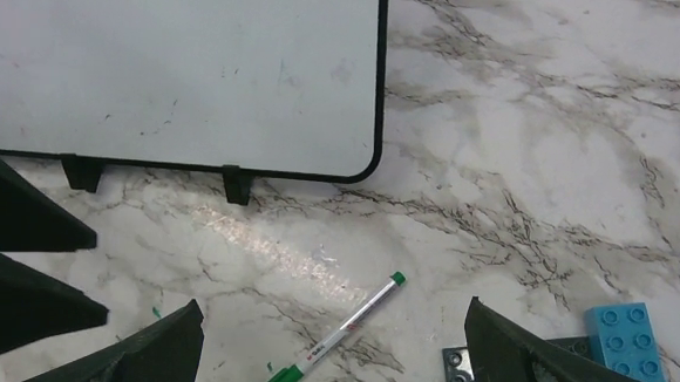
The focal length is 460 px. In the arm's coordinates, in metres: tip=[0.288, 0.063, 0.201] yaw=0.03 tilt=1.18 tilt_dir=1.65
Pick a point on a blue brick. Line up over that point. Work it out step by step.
Blue brick: at (625, 341)
Where the gripper would land: (380, 363)
Gap right in the image ≈ 0.153 m
Gap up in the image ≈ 0.006 m
Image right, in the arm's axes = (cos(yaw), sin(yaw)) = (cos(0.03), sin(0.03)) = (1.000, 0.030)
Image up, in the arm's axes = (-sin(yaw), cos(yaw)) = (-0.030, 1.000)
Move = gap right · image right + gap up · image up = 0.153 · (1.000, 0.030) + 0.006 · (-0.030, 1.000) = (0.153, 0.011) m
New position = tip + move = (0.288, 0.063) + (0.153, 0.011) = (0.441, 0.074) m
Length of the move = √(0.153² + 0.011²) = 0.153 m
Lined up before the move (within 0.02 m)? 0.153 ≥ 0.02, so no
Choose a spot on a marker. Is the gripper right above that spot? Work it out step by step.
Marker: at (335, 338)
Where the gripper would land: (380, 363)
Gap right in the image ≈ -0.030 m
Gap up in the image ≈ 0.018 m
Image right, in the arm's axes = (cos(yaw), sin(yaw)) = (cos(0.03), sin(0.03)) = (1.000, 0.030)
Image up, in the arm's axes = (-sin(yaw), cos(yaw)) = (-0.030, 1.000)
Move = gap right · image right + gap up · image up = -0.030 · (1.000, 0.030) + 0.018 · (-0.030, 1.000) = (-0.031, 0.017) m
New position = tip + move = (0.288, 0.063) + (-0.031, 0.017) = (0.257, 0.080) m
Length of the move = √((-0.031)² + 0.017²) = 0.035 m
Lined up (within 0.02 m)? 0.035 ≥ 0.02, so no
